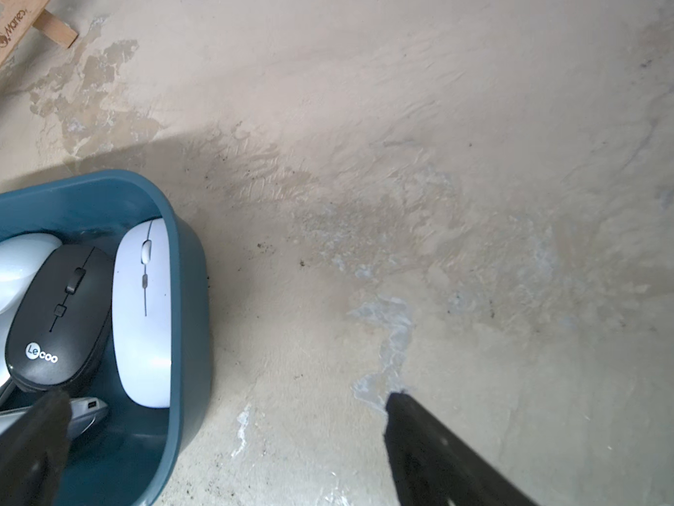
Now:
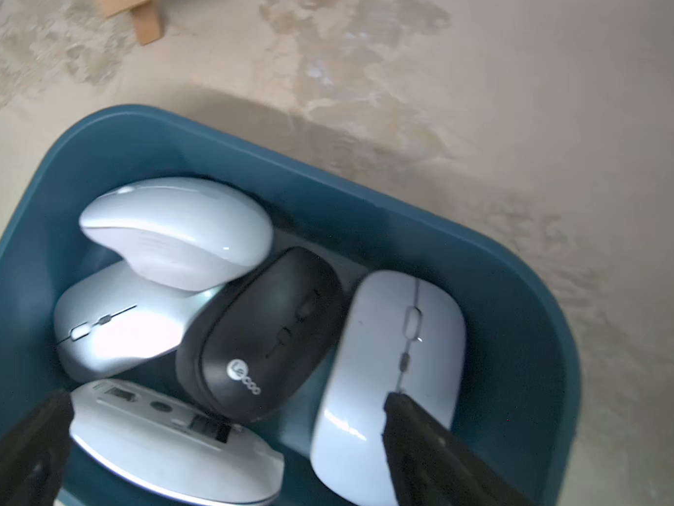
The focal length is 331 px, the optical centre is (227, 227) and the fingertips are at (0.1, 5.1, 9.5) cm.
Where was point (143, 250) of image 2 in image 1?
out of view
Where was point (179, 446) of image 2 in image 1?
out of view
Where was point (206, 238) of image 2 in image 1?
out of view
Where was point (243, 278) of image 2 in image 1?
[29, 286]
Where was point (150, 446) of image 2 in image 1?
out of view
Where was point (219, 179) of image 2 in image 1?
[17, 233]
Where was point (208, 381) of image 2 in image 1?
[17, 371]
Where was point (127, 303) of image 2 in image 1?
out of view
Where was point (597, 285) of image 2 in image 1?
[279, 151]
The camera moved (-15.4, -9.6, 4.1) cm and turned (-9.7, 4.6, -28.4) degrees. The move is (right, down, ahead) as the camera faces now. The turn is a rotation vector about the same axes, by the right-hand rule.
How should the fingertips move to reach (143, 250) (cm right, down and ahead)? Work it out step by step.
In image 1: out of view, so can't triangulate
Depth ≈ 17.4 cm
Right of the camera = (x − centre x) × depth ÷ focal length = (143 − 227) × 17.4 ÷ 331 = -4.4 cm
Down from the camera = (y − centre y) × depth ÷ focal length = (250 − 227) × 17.4 ÷ 331 = 1.2 cm
From the fingertips = (right, down, depth) − fingertips = (-4.4, 1.2, 17.4) − (0.1, 5.1, 9.5) = (-4.5, -3.9, 7.9) cm
Between the fingers? no
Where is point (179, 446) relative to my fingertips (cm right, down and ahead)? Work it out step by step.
In image 1: out of view, so can't triangulate
Depth ≈ 15.0 cm
Right of the camera ≈ -2.2 cm
Down from the camera ≈ 9.3 cm
From the fingertips = (right, down, depth) − fingertips = (-2.2, 9.3, 15.0) − (0.1, 5.1, 9.5) = (-2.3, 4.2, 5.5) cm
Between the fingers? no
